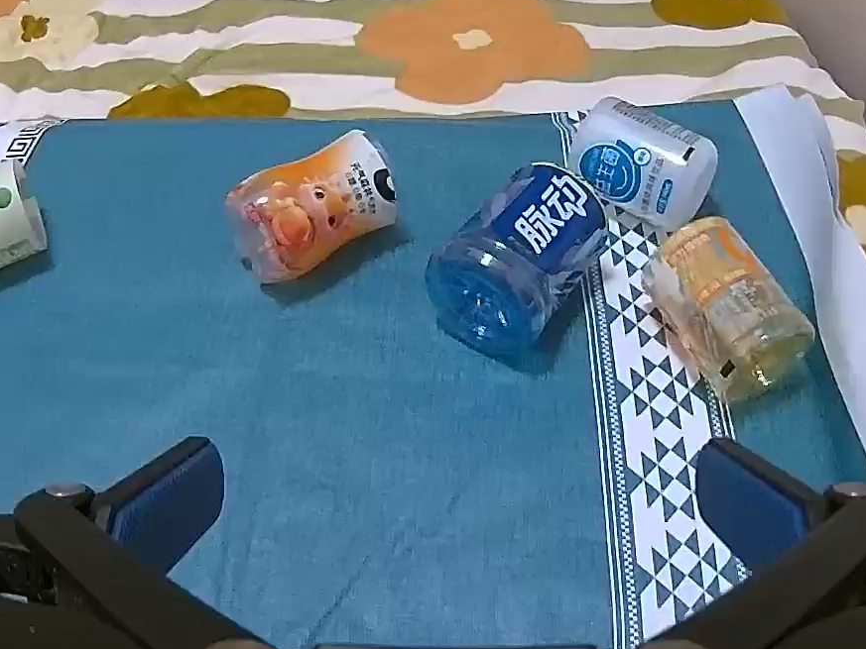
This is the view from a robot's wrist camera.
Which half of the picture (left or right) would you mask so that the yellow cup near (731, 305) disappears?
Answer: Right.
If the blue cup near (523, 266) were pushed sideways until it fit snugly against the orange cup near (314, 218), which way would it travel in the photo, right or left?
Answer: Left.
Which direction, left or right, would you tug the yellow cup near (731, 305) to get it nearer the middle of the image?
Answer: Left.
